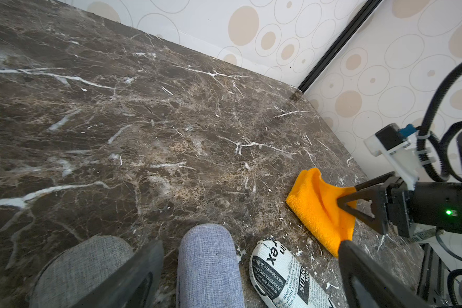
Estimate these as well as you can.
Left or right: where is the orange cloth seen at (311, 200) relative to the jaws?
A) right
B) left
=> A
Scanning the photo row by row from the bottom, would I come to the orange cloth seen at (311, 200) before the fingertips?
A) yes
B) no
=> B
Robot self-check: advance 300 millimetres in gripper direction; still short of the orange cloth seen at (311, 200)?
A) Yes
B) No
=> B
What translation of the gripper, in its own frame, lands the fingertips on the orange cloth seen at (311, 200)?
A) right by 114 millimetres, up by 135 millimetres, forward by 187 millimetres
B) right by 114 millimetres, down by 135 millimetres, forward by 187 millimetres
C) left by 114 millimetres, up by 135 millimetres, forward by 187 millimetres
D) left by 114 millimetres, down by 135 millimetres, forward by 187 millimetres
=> B
